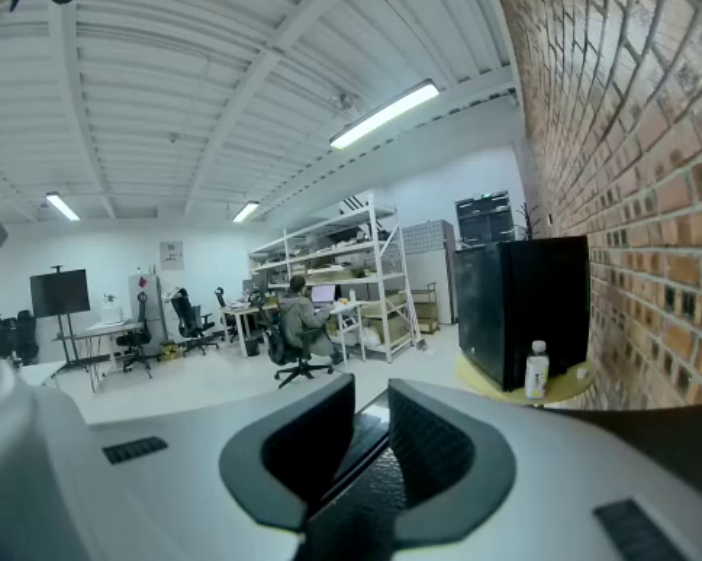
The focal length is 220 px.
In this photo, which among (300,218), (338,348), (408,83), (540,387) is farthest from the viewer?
(300,218)

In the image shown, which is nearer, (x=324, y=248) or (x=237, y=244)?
(x=324, y=248)

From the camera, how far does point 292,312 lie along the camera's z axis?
2152mm

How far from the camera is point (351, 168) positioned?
332.1 centimetres

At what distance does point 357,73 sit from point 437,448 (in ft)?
7.97

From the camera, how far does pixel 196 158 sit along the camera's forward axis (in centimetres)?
247.7

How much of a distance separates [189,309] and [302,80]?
378.8cm

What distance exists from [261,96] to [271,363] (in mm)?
3219

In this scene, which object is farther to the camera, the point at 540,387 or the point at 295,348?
the point at 295,348

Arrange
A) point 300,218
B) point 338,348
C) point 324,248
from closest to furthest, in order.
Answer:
point 338,348
point 324,248
point 300,218

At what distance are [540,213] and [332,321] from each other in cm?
287.1

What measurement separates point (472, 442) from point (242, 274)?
5212 millimetres

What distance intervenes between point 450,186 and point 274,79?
3176mm

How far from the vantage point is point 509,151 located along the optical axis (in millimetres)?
2675

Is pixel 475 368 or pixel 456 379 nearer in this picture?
pixel 475 368

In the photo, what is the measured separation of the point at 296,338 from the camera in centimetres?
209.1

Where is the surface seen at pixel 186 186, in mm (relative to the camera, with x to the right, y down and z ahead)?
(-2909, -1608, 3159)

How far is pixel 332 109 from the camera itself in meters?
2.02

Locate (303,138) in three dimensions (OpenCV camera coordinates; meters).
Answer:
(-0.641, -1.860, 2.530)

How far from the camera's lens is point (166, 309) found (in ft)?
11.61

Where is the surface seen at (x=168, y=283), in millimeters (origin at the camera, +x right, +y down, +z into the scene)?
(-3616, 95, 3686)

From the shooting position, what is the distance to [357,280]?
2683 mm

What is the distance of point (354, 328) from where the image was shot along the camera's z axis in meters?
2.69
